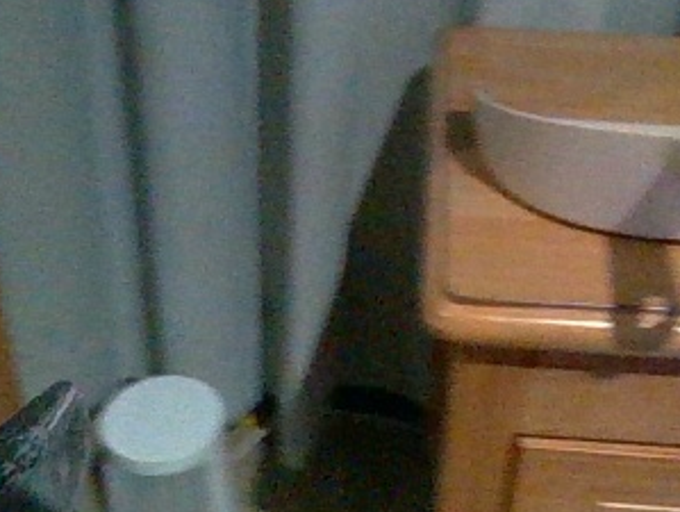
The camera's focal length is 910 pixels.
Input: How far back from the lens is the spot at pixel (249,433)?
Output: Somewhere near 41.5 inches.
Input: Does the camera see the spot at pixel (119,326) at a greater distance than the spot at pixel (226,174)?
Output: yep
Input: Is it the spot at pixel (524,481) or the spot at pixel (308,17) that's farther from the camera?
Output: That would be the spot at pixel (308,17).
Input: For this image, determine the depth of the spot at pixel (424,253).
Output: Roughly 19.1 inches from the viewpoint.
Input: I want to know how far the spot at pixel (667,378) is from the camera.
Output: I'd say 18.0 inches.
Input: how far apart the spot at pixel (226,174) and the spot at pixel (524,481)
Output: Roughly 17.7 inches in a straight line.
